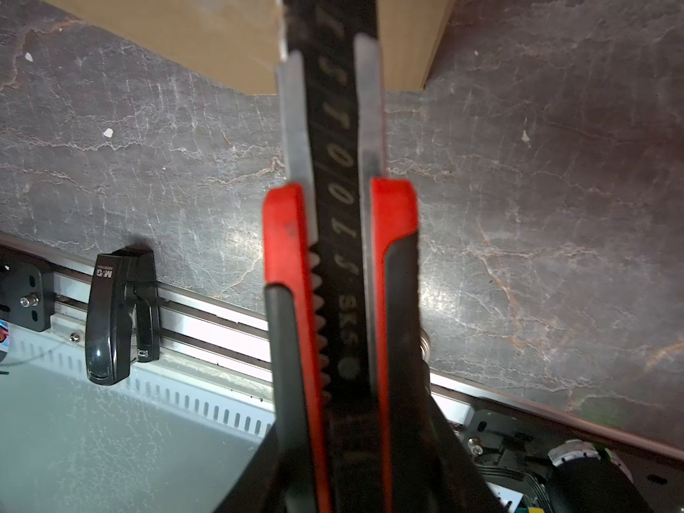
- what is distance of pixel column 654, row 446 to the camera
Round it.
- 23 cm
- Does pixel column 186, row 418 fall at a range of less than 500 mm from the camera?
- Yes
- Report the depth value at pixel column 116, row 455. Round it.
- 34 cm
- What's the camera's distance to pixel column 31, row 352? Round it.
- 32 cm
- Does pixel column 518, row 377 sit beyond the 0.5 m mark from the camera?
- No
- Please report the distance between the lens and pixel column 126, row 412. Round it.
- 32 cm
